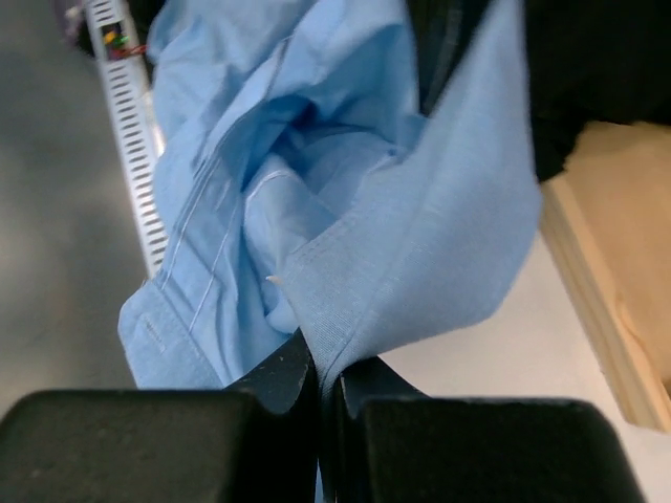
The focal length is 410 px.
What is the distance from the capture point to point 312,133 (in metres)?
0.25

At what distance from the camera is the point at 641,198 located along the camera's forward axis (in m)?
0.45

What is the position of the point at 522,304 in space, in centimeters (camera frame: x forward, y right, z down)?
(42.8, 19.6, 5.2)

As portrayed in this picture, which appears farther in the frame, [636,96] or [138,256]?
[138,256]

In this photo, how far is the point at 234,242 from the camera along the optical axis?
190mm

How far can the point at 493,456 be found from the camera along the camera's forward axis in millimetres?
31

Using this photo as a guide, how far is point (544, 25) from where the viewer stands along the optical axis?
282 millimetres

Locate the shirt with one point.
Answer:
(419, 210)

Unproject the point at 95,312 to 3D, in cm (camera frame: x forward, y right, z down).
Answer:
(41.9, -24.6, 5.9)

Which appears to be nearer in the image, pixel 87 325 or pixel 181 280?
pixel 181 280

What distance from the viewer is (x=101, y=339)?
413 millimetres

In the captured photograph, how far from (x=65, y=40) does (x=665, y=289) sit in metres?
0.73

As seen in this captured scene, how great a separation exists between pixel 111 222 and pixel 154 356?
1.049 ft

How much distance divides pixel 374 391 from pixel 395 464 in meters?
0.05

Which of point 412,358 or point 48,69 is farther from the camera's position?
point 48,69

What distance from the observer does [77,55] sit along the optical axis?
48.1cm

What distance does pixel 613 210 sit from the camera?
44.8 cm

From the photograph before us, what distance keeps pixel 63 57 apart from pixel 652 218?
0.70 meters
